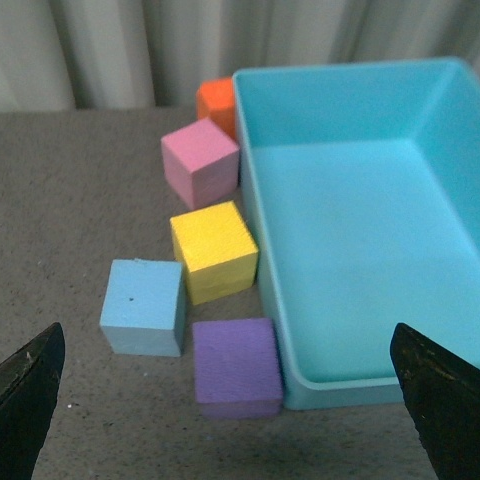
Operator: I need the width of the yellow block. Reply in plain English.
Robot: I'd put it at 6.2 centimetres.
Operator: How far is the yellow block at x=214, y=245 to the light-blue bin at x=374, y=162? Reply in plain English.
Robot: 25.5 centimetres or so.
